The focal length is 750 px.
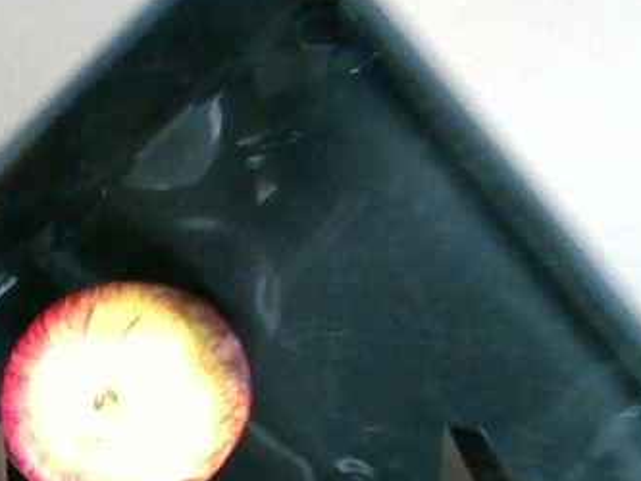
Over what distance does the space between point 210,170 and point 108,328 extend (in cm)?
7.1

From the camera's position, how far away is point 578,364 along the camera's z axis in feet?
0.854

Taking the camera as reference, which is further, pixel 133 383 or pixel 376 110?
pixel 376 110

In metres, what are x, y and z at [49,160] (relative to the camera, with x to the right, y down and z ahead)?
(-0.069, -0.020, 0.186)

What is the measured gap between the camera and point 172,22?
0.155 m

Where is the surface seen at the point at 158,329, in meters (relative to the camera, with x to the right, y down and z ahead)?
(-0.046, 0.025, 0.211)

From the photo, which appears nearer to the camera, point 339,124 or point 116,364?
point 116,364

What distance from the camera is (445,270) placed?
10.09 inches

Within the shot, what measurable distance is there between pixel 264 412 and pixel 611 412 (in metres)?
0.121

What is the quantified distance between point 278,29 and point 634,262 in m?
0.138

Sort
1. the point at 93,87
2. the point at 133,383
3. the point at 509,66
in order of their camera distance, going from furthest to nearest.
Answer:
the point at 509,66 → the point at 133,383 → the point at 93,87

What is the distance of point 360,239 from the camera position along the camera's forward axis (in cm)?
25.7

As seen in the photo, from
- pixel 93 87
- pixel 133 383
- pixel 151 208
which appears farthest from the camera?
pixel 151 208

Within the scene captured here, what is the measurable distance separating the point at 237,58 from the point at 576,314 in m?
0.141

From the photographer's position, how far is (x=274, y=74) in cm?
24.4

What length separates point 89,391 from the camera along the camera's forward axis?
0.207 m

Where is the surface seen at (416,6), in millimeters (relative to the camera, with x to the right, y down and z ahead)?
(30, -74, 234)

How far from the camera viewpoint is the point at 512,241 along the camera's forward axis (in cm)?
25.1

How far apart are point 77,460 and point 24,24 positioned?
0.485ft

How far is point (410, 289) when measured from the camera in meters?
0.259

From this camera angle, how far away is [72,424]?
0.208 metres

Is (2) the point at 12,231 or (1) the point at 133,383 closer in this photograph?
(1) the point at 133,383
